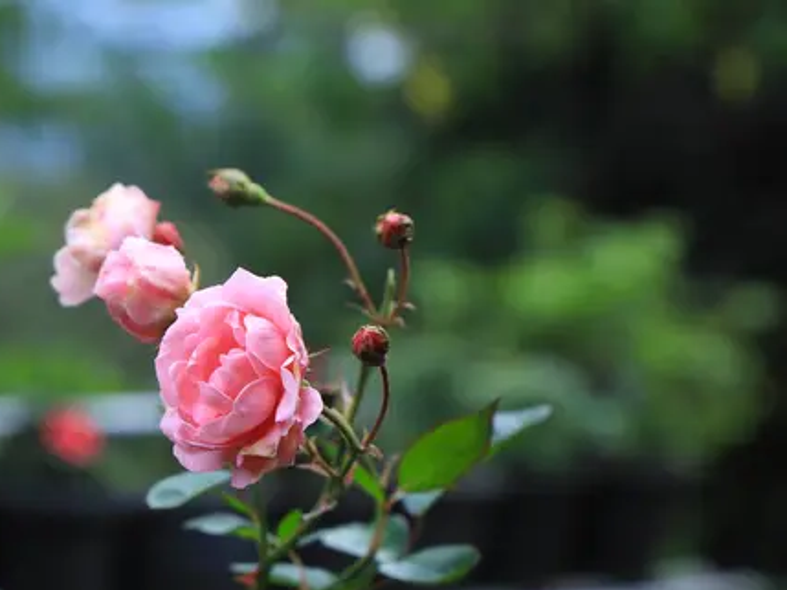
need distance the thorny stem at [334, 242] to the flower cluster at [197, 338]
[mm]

70 mm

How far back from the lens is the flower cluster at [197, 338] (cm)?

46.9 cm

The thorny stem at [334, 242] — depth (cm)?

52.2 cm

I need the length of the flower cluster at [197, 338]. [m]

0.077 m

